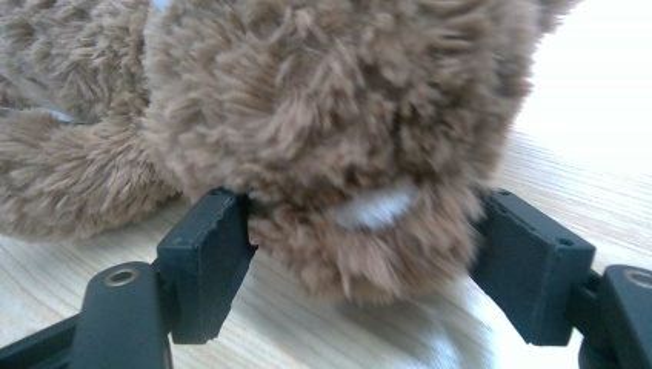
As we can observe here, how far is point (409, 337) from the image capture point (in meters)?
0.112

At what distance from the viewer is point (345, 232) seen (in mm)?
79

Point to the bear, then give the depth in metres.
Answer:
(339, 131), 0.072 metres

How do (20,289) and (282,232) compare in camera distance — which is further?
(20,289)

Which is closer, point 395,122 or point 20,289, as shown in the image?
point 395,122

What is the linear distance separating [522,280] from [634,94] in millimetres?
156

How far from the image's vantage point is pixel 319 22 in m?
0.066

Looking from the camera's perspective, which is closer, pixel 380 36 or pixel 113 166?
pixel 380 36

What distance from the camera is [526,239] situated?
2.71 inches

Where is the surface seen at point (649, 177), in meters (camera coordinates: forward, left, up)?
(0.132, -0.130, 0.003)

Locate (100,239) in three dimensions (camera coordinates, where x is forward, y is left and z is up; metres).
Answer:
(0.160, 0.108, -0.026)

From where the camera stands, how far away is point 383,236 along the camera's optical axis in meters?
0.079

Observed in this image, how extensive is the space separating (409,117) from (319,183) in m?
0.024

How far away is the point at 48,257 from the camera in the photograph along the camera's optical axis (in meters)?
0.159

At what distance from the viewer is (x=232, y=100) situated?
76mm

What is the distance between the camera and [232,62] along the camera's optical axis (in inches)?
2.90

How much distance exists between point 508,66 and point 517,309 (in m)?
0.051

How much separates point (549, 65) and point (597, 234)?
0.111m
